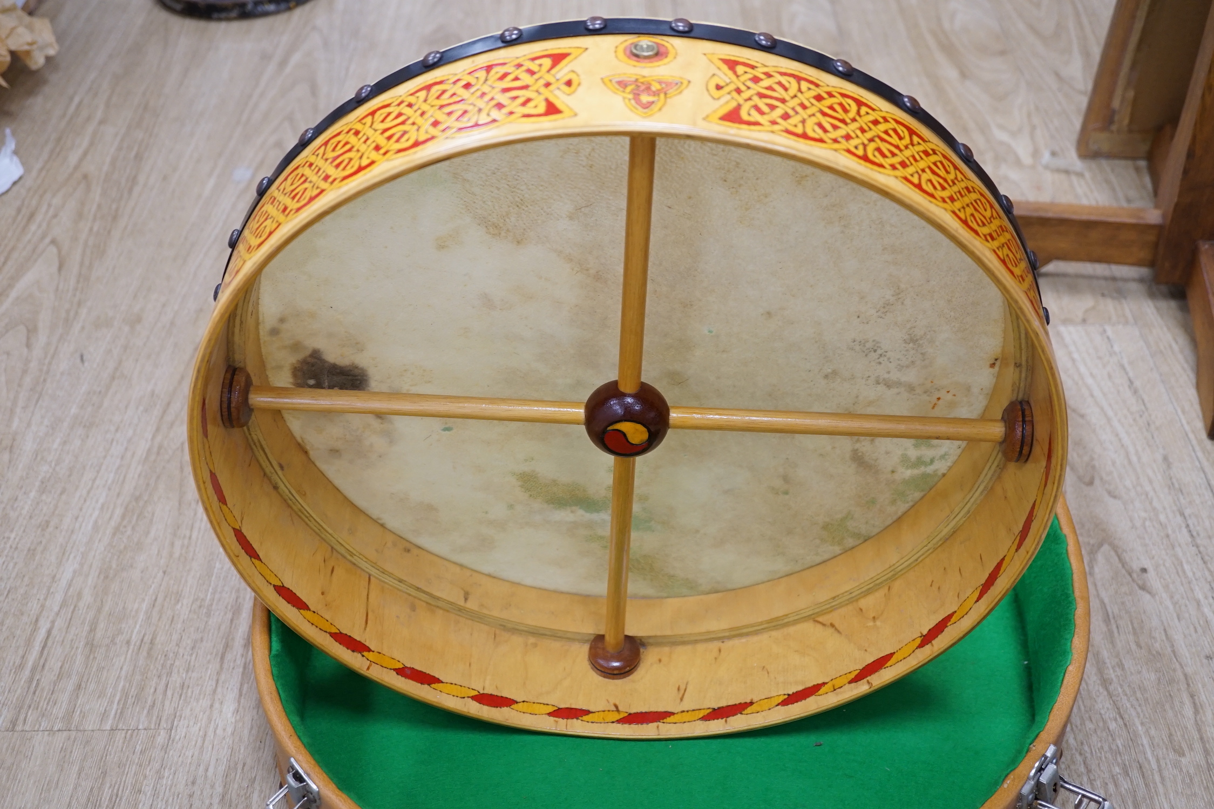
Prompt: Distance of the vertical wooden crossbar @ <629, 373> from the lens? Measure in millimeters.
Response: 901 mm

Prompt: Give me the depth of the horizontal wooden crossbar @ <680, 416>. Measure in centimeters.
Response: 92.1 cm

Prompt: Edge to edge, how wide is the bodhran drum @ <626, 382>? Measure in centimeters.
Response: 47.3 cm

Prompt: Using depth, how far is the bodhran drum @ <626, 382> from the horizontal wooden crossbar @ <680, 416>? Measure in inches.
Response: 1.4 in

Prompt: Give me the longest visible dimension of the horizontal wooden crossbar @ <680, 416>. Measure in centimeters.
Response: 39.3 cm

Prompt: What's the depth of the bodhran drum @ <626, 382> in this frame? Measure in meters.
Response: 0.905 m

